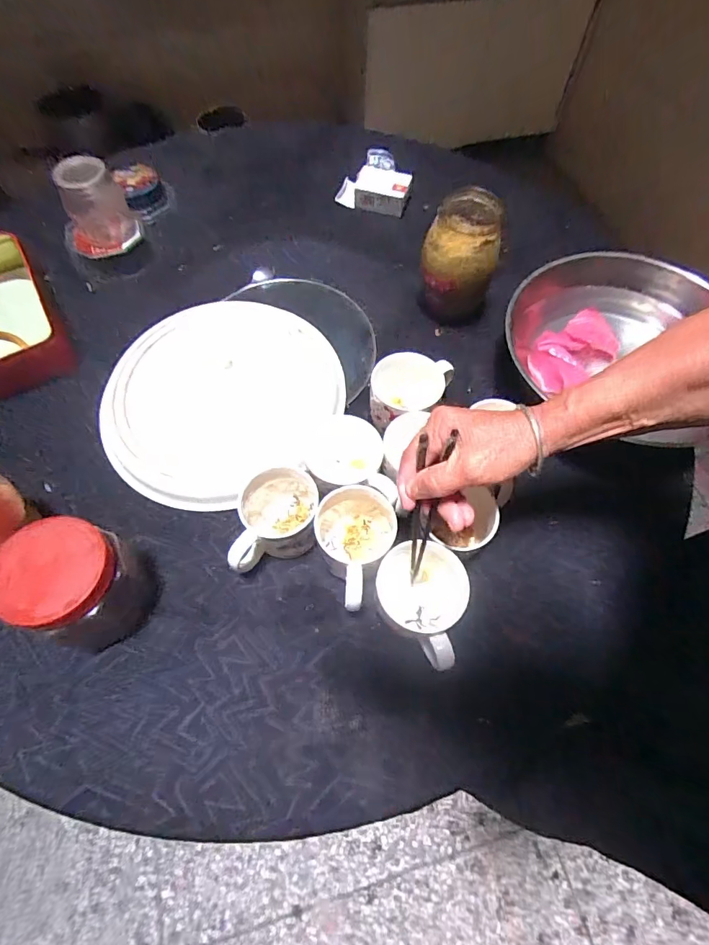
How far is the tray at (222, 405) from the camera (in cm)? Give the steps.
Opposite edges: (98, 407), (345, 405)
Real span ≈ 32.0 cm
Span in pixels = √((345 - 98)² + (407 - 405)²) = 247 px
Focal length ≈ 450 px
Depth = focal length × real span / span in pixels = 450 × 32.0 / 247 = 58.3 cm
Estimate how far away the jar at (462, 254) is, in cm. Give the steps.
Opposite edges: (474, 186), (446, 323)
Real span ≈ 19.5 cm
Span in pixels = √((474 - 446)² + (323 - 186)²) = 140 px
Depth = focal length × real span / span in pixels = 450 × 19.5 / 140 = 62.7 cm
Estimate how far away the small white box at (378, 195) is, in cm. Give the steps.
Opposite edges: (342, 184), (409, 198)
Real span ≈ 12.1 cm
Span in pixels = √((409 - 342)² + (198 - 184)²) = 68 px
Depth = focal length × real span / span in pixels = 450 × 12.1 / 68 = 80.1 cm
